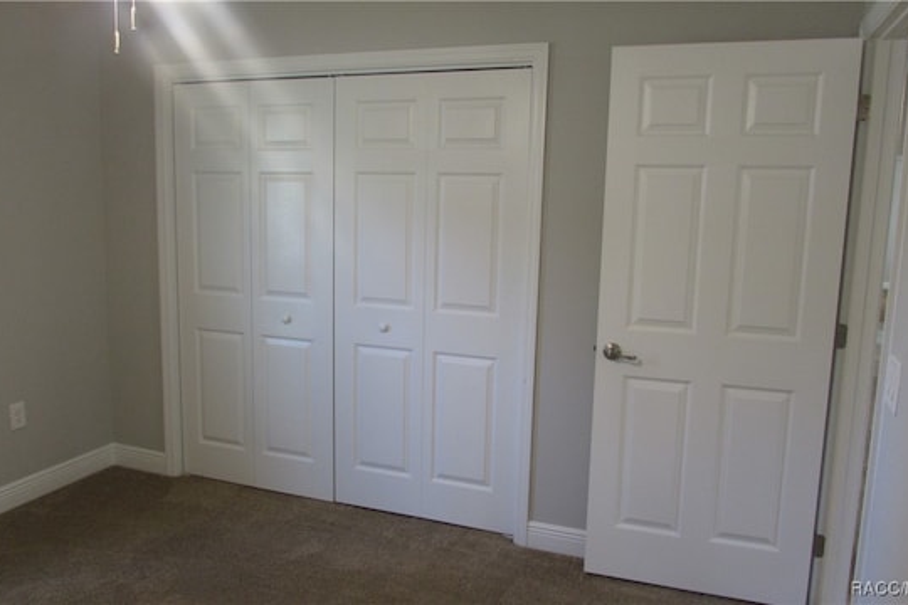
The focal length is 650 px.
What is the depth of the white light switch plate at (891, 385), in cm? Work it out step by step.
Edges: (896, 356), (890, 414)
Real size ≈ 14.5 cm
Apparent size = √((896 − 890)² + (414 − 356)²) = 58 px
Distance from the camera = focal length × real size ÷ apparent size = 650 × 14.5 ÷ 58 = 162.5 cm
